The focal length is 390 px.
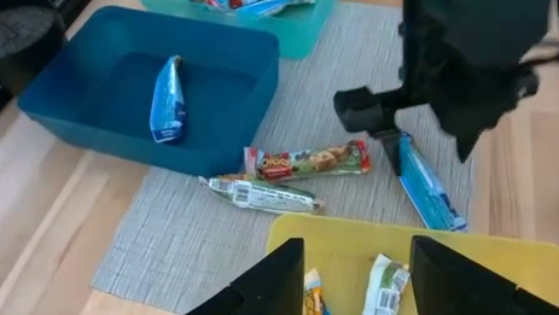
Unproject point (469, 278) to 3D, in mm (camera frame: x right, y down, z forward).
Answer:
(37, 24, 73)

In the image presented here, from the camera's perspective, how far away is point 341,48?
1.820 feet

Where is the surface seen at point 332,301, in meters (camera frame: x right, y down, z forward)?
(0.050, 0.136, 0.358)

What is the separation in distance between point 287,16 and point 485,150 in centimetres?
34.1

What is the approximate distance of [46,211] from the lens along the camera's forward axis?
45.3 centimetres

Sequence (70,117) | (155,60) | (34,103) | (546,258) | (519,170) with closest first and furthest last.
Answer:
(546,258), (519,170), (34,103), (70,117), (155,60)

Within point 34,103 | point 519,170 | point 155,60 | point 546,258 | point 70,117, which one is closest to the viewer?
point 546,258

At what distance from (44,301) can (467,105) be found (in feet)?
1.415

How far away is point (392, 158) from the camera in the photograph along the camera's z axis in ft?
1.277

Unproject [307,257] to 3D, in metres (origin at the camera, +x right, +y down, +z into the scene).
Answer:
(0.028, 0.100, 0.382)

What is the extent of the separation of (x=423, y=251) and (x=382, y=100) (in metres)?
0.271

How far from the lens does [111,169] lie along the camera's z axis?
1.568ft

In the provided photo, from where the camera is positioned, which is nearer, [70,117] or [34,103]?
[34,103]

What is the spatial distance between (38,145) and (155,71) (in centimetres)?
17.4

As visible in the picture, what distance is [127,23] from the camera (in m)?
0.555

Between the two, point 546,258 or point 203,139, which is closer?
point 546,258

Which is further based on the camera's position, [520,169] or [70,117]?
[70,117]

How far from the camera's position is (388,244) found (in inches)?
13.79

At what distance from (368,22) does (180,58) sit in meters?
0.274

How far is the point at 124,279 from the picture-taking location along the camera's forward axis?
1.305 ft

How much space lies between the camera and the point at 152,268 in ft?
1.317

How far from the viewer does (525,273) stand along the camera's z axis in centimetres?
33.7

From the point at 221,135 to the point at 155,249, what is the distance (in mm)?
155
